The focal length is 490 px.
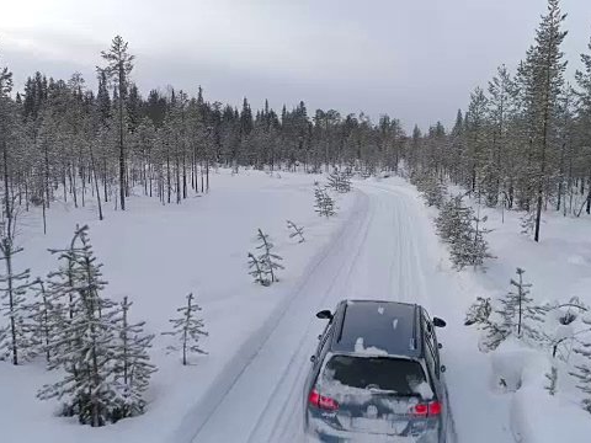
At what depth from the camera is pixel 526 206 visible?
39.9 metres

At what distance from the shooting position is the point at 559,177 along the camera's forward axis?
38309mm

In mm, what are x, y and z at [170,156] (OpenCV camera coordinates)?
(-14852, -7697, 59156)

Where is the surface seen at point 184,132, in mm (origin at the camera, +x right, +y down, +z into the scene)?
(-12796, -10273, 57129)

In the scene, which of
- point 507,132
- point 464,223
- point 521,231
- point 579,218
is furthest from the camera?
point 507,132

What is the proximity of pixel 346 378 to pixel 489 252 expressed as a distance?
18721 mm

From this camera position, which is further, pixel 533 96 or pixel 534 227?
pixel 533 96

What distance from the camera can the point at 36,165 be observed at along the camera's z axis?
47.5 m

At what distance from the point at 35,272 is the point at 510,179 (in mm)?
35443

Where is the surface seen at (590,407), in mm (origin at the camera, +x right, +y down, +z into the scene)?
(4590, 2903, 7547)

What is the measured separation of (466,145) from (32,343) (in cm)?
6196

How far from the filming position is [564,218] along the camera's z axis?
35712 millimetres

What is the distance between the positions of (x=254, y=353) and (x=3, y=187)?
166 ft

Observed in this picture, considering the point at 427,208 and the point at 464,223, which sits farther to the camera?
the point at 427,208

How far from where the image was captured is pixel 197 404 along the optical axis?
7.82m

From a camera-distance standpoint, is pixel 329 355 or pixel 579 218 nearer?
pixel 329 355

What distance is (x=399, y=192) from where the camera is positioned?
194 ft

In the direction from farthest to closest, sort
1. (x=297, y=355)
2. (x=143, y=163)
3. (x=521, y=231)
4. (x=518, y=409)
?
1. (x=143, y=163)
2. (x=521, y=231)
3. (x=297, y=355)
4. (x=518, y=409)

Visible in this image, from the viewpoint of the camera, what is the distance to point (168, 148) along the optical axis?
54567 mm

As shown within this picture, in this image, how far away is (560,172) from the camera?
40.0m

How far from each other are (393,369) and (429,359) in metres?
0.67

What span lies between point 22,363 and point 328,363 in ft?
21.6

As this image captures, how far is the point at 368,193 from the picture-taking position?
54.9 m
